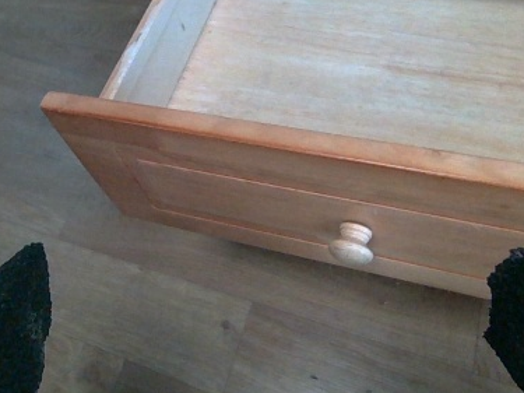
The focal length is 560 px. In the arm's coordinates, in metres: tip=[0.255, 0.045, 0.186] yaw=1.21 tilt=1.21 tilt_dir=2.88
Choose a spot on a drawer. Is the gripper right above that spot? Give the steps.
Drawer: pixel (187, 153)
Where the gripper would land: below the image
Gap right in the image ≈ -0.061 m
Gap up in the image ≈ 0.144 m
Image right, in the arm's axes = (cos(yaw), sin(yaw)) = (cos(1.21), sin(1.21)) = (0.353, 0.936)
Image up, in the arm's axes = (-sin(yaw), cos(yaw)) = (-0.936, 0.353)
Move = gap right · image right + gap up · image up = -0.061 · (0.353, 0.936) + 0.144 · (-0.936, 0.353) = (-0.156, -0.006) m
Goal = tip + move = (0.255, 0.045) + (-0.156, -0.006) = (0.099, 0.039) m
Distance to move = √((-0.156)² + (-0.006)²) = 0.156 m
Lined up (within 0.02 m)? 0.156 ≥ 0.02, so no
